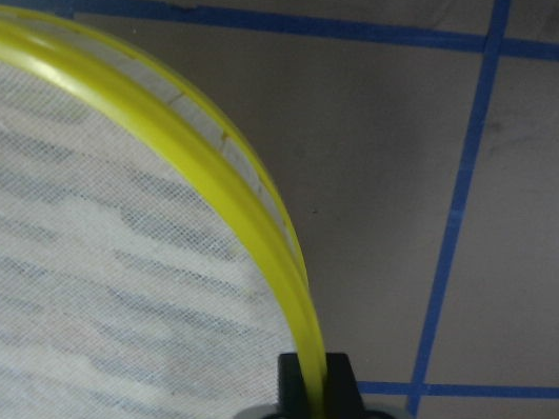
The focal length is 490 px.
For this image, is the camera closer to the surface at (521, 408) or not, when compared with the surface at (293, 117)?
no
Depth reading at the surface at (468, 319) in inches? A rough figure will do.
~13in
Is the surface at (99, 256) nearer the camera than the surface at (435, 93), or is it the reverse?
the surface at (99, 256)
